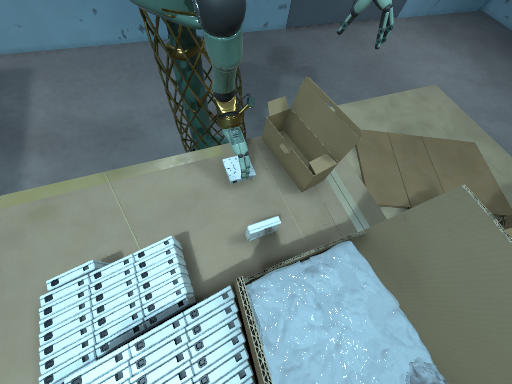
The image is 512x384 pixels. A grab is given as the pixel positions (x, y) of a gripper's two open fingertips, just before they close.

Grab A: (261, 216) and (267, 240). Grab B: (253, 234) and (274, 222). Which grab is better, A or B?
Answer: A

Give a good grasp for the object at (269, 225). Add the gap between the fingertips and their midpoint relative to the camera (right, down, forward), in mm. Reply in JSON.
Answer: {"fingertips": [[257, 219], [269, 237]], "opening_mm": 57, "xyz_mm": [20, 96, 528]}

